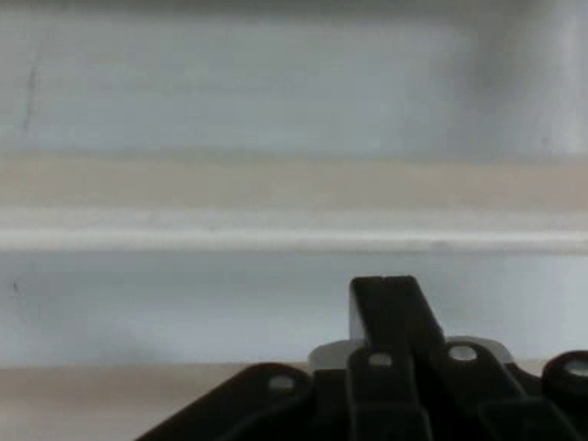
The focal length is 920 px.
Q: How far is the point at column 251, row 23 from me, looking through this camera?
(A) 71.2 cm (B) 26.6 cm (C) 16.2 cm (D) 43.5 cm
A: (D) 43.5 cm
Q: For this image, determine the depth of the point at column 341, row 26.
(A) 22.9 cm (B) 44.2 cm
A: (B) 44.2 cm
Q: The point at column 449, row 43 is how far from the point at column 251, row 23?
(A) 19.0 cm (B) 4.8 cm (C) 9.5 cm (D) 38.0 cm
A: (C) 9.5 cm
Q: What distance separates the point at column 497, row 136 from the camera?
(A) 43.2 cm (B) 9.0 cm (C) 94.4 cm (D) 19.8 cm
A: (A) 43.2 cm
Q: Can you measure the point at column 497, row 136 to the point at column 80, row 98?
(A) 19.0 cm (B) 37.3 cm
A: (A) 19.0 cm
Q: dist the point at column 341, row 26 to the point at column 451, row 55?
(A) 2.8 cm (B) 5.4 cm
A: (B) 5.4 cm
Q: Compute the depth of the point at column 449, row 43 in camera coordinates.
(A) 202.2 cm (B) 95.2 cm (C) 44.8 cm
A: (C) 44.8 cm
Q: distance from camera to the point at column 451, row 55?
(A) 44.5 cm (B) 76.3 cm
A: (A) 44.5 cm
